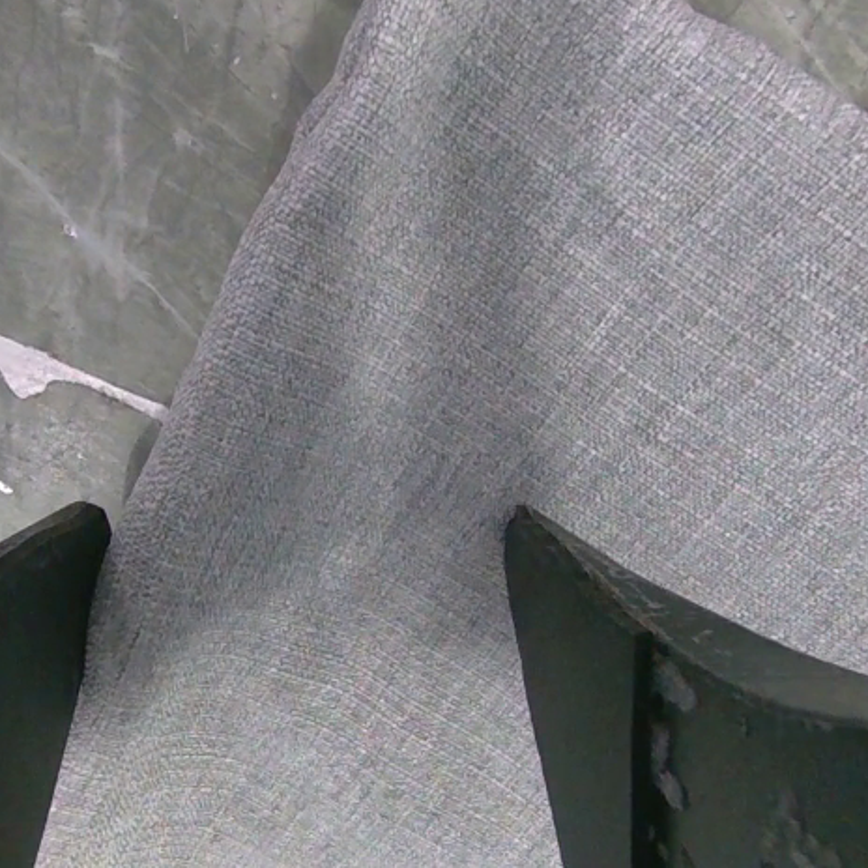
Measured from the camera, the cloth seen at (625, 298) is 131 mm away.
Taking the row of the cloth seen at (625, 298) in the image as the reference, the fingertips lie below it.
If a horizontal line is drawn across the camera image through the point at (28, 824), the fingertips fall above it.
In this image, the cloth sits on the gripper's right.
